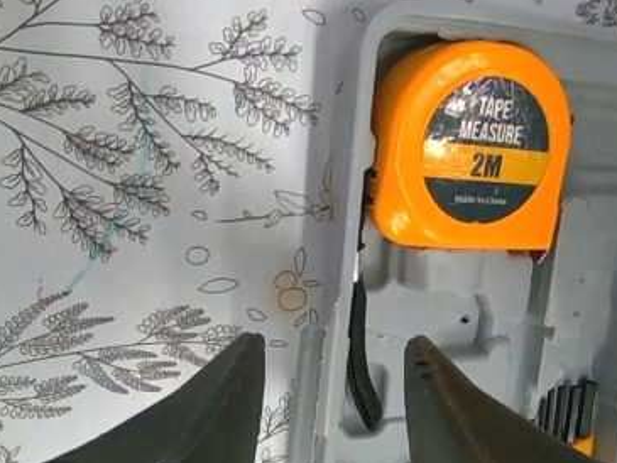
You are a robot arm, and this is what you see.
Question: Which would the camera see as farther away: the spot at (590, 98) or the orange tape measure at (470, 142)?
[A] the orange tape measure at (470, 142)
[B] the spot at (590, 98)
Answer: [B] the spot at (590, 98)

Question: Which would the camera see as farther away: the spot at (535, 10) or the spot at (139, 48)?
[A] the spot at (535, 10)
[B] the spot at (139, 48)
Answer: [A] the spot at (535, 10)

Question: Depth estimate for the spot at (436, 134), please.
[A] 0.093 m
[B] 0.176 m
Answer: [B] 0.176 m

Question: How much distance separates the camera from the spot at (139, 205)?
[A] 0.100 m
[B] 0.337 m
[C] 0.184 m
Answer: [C] 0.184 m

